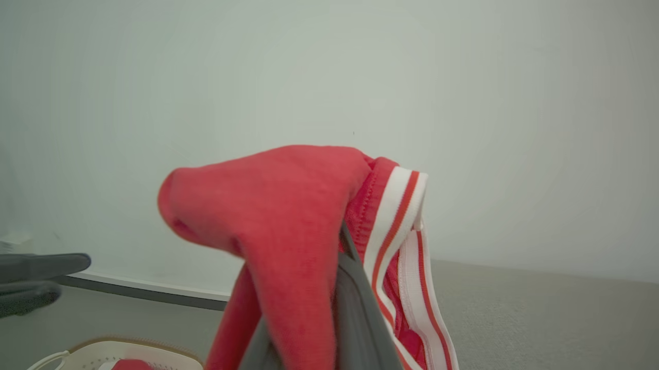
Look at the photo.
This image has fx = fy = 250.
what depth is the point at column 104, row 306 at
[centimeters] 76.8cm
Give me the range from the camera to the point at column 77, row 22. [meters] 0.580m
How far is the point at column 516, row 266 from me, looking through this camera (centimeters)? 68.6cm
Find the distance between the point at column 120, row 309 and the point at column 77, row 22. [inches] 31.9in
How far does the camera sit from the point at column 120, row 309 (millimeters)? 767mm
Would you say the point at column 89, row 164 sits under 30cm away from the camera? no
